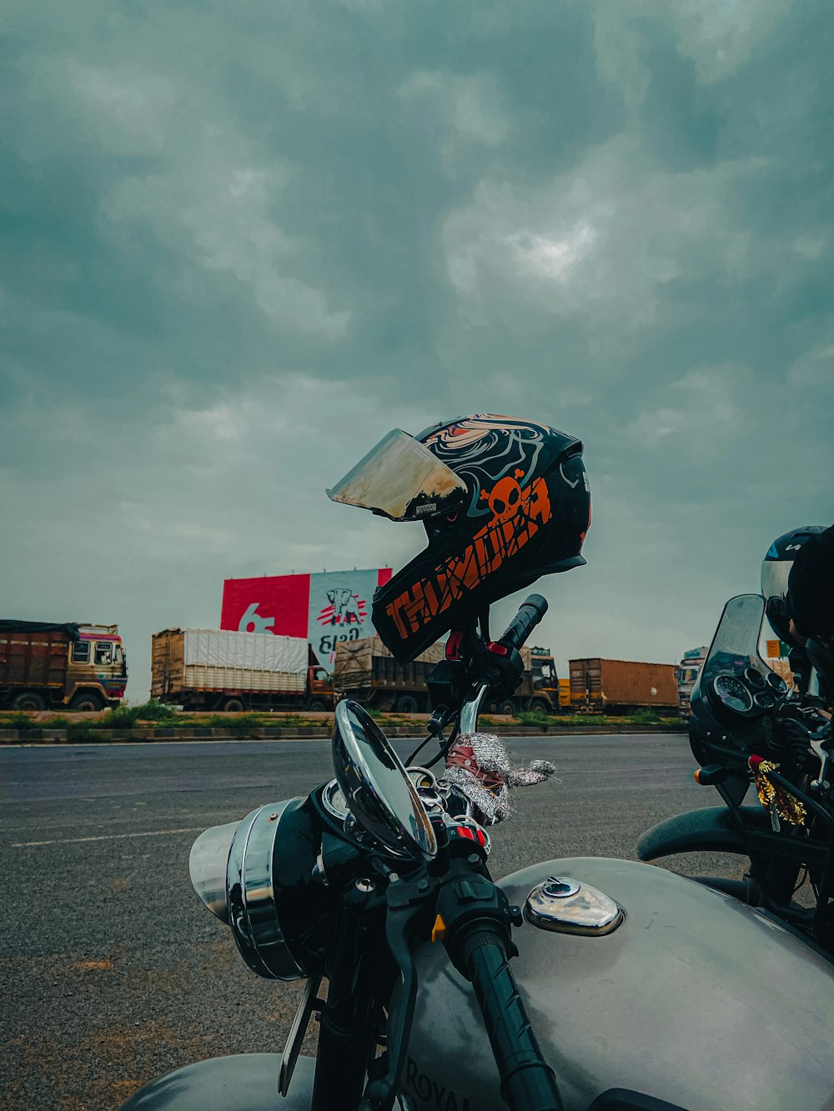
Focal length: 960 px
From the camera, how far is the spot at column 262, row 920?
About 978 millimetres from the camera.
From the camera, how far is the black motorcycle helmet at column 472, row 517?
About 1295 millimetres from the camera.
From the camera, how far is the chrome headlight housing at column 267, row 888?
About 978 millimetres from the camera.
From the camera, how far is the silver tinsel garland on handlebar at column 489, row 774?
About 1174 millimetres from the camera.
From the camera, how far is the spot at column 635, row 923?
About 997 millimetres from the camera.
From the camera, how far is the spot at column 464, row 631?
About 1349 millimetres from the camera.
